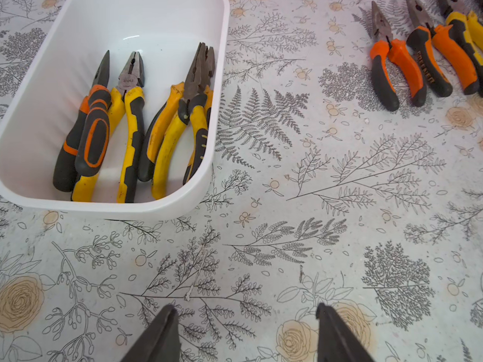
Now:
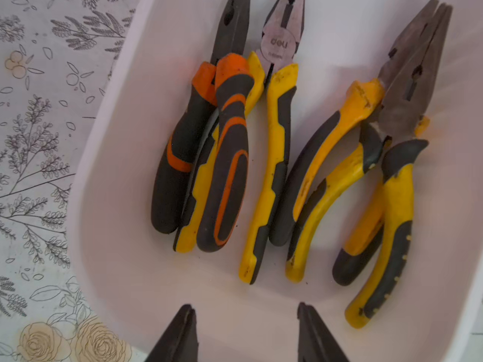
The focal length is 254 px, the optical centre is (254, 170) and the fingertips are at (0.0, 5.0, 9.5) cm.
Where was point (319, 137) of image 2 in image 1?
[157, 115]
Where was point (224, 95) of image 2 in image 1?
[91, 102]
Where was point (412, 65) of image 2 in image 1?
[192, 68]
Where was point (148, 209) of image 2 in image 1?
[51, 179]
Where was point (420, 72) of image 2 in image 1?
[195, 69]
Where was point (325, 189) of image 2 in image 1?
[164, 137]
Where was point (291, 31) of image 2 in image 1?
[134, 74]
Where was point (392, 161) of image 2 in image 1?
[190, 107]
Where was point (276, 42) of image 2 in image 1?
[127, 80]
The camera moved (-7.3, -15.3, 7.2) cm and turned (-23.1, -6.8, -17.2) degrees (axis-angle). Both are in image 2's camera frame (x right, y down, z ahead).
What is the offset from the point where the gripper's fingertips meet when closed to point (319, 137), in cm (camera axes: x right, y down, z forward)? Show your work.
Same point in image 1: (157, 115)
Lens distortion: small
With the camera's turn undone = (157, 115) rotated by (23.1, 6.8, 17.2) degrees = (214, -33)
Shift in y = -33 - 137 = -170 px
Pixels from centre = -33 - 170 = -203 px
Depth = (focal length * move down - pixels from centre * move ahead) / shift = (254 * (-15.3) - (-203) * 7.2) / (-170) = (-3886.2 - (-1461.6)) / (-170) = -2424.6 / (-170) = 14.3 cm
Right of the camera ~ 3.7 cm
Down from the camera ~ -1.7 cm
From the fingertips = (right, down, depth) - fingertips = (3.7, -1.7, 14.3) - (0.0, 5.0, 9.5) = (3.7, -6.7, 4.8) cm
Is that point where the fingertips would close? no
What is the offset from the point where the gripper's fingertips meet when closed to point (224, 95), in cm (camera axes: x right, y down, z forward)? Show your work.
Same point in image 1: (91, 102)
Lens distortion: small
With the camera's turn undone = (91, 102) rotated by (23.1, 6.8, 17.2) degrees = (143, -72)
Shift in y = -72 - 95 = -167 px
Pixels from centre = -72 - 170 = -242 px
Depth = (focal length * move down - pixels from centre * move ahead) / shift = (254 * (-15.3) - (-242) * 7.2) / (-167) = (-3886.2 - (-1742.4)) / (-167) = -2143.8 / (-167) = 12.8 cm
Right of the camera ~ -1.6 cm
Down from the camera ~ -3.6 cm
From the fingertips = (right, down, depth) - fingertips = (-1.6, -3.6, 12.8) - (0.0, 5.0, 9.5) = (-1.6, -8.6, 3.3) cm
Is that point where the fingertips would close? no
